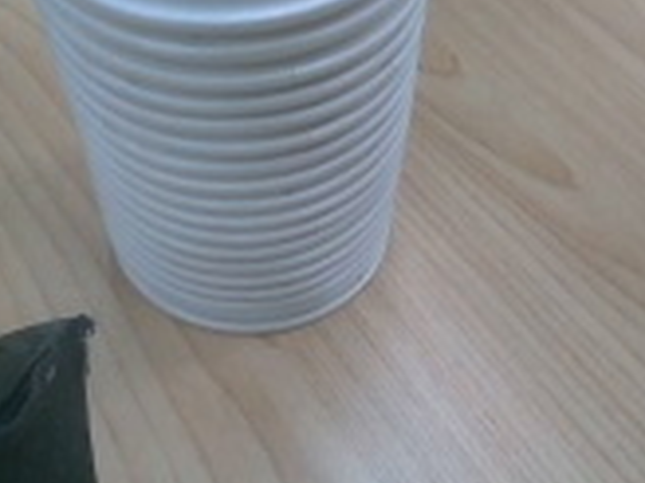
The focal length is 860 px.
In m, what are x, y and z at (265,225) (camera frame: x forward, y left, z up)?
(0.172, 0.011, 0.003)

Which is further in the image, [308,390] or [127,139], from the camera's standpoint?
[308,390]

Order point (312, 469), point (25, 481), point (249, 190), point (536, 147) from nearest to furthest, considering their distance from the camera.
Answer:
point (25, 481)
point (249, 190)
point (312, 469)
point (536, 147)

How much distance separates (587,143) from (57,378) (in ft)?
0.637

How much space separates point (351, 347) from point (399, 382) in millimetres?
14

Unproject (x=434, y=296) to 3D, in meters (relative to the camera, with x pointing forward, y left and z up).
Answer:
(0.215, -0.028, -0.014)

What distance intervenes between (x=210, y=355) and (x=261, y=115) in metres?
0.076

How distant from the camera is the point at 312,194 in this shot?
170 mm

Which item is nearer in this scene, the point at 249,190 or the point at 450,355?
the point at 249,190

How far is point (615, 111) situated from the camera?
25.3 cm

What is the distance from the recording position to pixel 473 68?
26.1 centimetres

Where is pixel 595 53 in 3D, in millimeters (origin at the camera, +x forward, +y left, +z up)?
(267, -83, 57)

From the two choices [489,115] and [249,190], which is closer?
[249,190]

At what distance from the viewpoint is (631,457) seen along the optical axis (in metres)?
0.191

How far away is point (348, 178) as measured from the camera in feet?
0.569

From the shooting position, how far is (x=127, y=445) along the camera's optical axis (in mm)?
190

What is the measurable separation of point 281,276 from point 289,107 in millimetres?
50

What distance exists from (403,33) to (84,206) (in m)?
0.110

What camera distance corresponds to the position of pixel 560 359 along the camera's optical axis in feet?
0.673

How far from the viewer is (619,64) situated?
0.866 ft

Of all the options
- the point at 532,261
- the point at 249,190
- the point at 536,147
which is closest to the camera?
the point at 249,190

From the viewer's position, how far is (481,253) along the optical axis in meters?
0.223

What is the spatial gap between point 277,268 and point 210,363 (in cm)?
3.3
